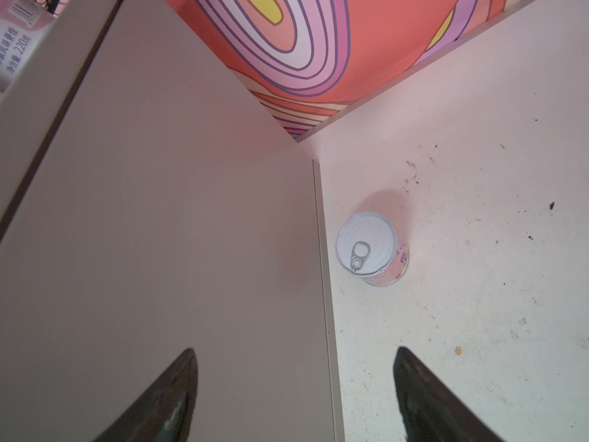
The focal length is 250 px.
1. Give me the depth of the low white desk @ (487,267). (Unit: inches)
approximately 10.6 inches
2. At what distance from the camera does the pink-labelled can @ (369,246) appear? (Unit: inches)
approximately 11.5 inches
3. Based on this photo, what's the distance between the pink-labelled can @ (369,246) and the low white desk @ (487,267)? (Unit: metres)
approximately 0.124 metres
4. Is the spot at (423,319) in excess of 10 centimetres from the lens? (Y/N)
Y
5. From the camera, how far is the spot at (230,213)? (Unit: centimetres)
approximately 24.3 centimetres
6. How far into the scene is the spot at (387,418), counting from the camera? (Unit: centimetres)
approximately 27.6 centimetres
